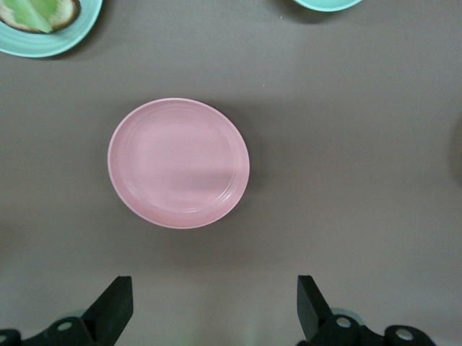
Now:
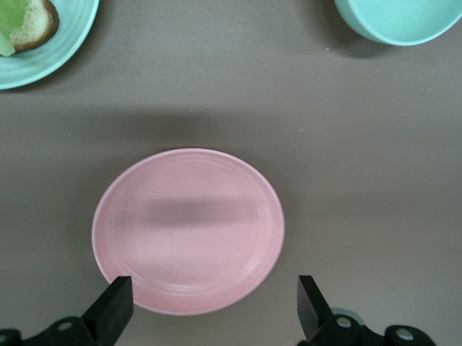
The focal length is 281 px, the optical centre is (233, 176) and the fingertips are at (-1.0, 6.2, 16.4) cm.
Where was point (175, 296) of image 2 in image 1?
[172, 216]
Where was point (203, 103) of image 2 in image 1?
[185, 64]
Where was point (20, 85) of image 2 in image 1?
[56, 53]
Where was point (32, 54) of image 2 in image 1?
[64, 31]
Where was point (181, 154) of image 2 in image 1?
[167, 102]
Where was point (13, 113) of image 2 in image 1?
[53, 74]
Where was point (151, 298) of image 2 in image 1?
[155, 216]
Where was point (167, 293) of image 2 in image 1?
[166, 213]
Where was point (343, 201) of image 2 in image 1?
[303, 144]
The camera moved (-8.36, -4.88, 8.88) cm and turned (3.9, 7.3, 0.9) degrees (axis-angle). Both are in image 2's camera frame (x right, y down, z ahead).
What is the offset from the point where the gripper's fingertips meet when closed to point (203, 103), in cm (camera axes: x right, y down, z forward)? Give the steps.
In image 1: (185, 64)
Lens distortion: small
Without the rotation = (185, 64) rotated by (-3.9, -7.3, -0.9) degrees = (147, 84)
Shift in x = 147 - 203 = -56 px
Pixels from centre = 147 - 233 = -86 px
Depth = (focal length * move right - pixels from centre * move ahead) / shift = (281 * (-8.36) - (-86) * 8.88) / (-56) = (-2349.16 - (-763.68)) / (-56) = -1585.48 / (-56) = 28.3 cm
Right of the camera = (x - centre x) * depth / focal length = (203 - 233) * 28.3 / 281 = -3.0 cm
Down from the camera = (y - centre y) * depth / focal length = (103 - 176) * 28.3 / 281 = -7.4 cm
From the fingertips = (right, down, depth) - fingertips = (-3.0, -7.4, 28.3) - (-1.0, 6.2, 16.4) = (-2.0, -13.6, 11.9) cm
Would closing now pinch that exact spot? no
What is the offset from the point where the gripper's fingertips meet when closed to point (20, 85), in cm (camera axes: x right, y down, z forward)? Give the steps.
In image 1: (56, 53)
Lens distortion: small, but the parallax is too slight for a reliable depth
Estimated depth ~ 21.9 cm
Right of the camera ~ -16.8 cm
Down from the camera ~ -7.2 cm
From the fingertips = (right, down, depth) - fingertips = (-16.8, -7.2, 21.9) - (-1.0, 6.2, 16.4) = (-15.8, -13.4, 5.5) cm
Would closing now pinch that exact spot? no
